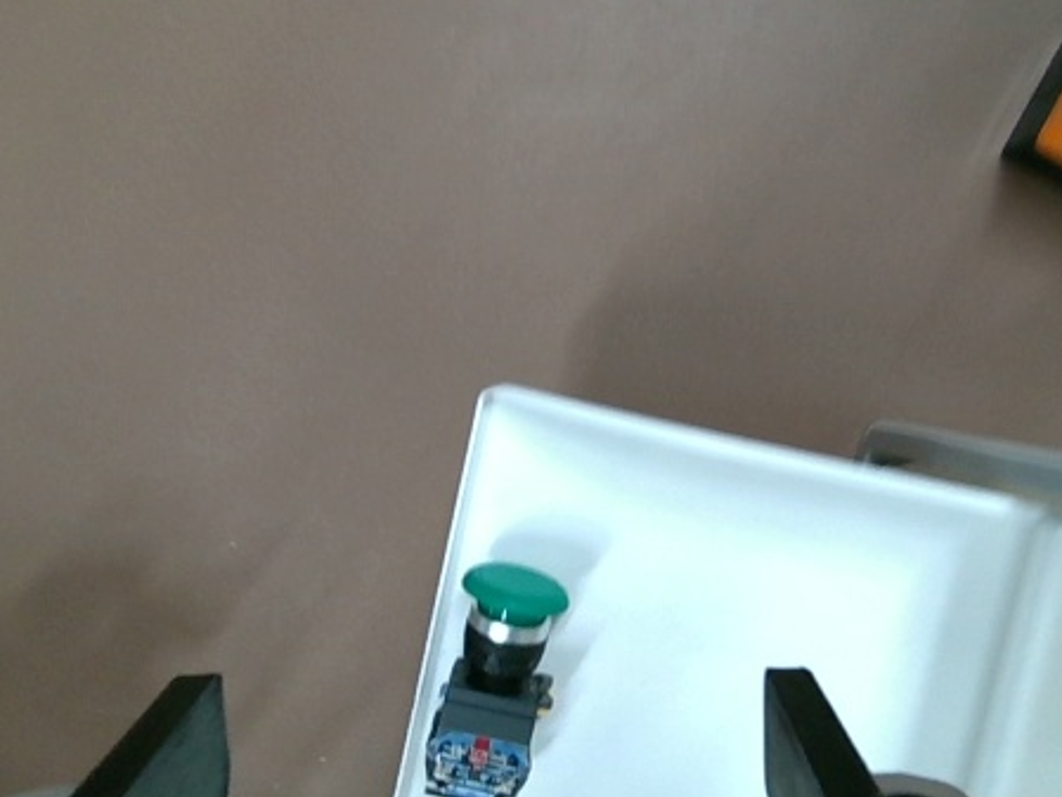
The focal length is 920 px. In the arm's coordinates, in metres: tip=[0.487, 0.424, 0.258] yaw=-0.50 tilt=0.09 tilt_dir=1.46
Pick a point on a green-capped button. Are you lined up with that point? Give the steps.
Green-capped button: at (519, 597)
Where the gripper would land: (537, 497)
Error right in the image: about -0.005 m
Error up in the image: about -0.027 m
Image right, in the arm's axes = (cos(yaw), sin(yaw)) = (cos(-0.50), sin(-0.50)) = (0.878, -0.479)
Image up, in the arm's axes = (-sin(yaw), cos(yaw)) = (0.479, 0.878)
Move = error right * image right + error up * image up = -0.005 * (0.878, -0.479) + (-0.027) * (0.479, 0.878) = (-0.017, -0.021) m
Goal = tip + move = (0.487, 0.424) + (-0.017, -0.021) = (0.470, 0.403) m
Distance to move = sqrt((-0.017)^2 + (-0.021)^2) = 0.027 m
Lined up (within 0.02 m)? 0.027 >= 0.02, so no
